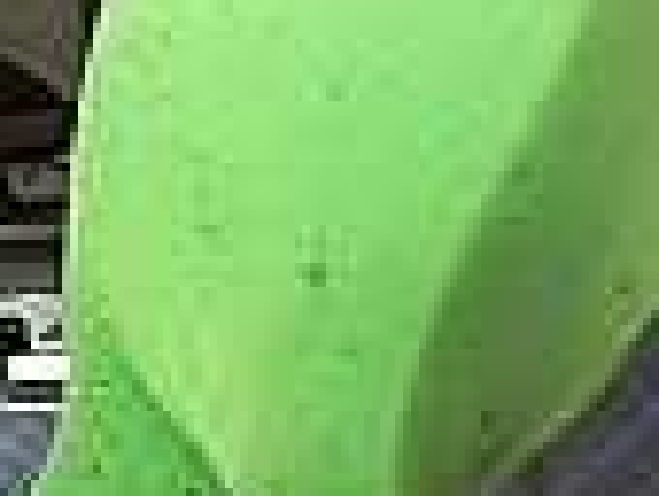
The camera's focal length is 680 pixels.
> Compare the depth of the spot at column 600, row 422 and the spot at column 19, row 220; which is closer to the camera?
The spot at column 19, row 220.
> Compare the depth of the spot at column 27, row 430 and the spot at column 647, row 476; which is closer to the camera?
The spot at column 647, row 476.
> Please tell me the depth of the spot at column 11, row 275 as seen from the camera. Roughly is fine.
46 cm.
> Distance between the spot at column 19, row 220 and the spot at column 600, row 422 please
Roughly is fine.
61 cm.
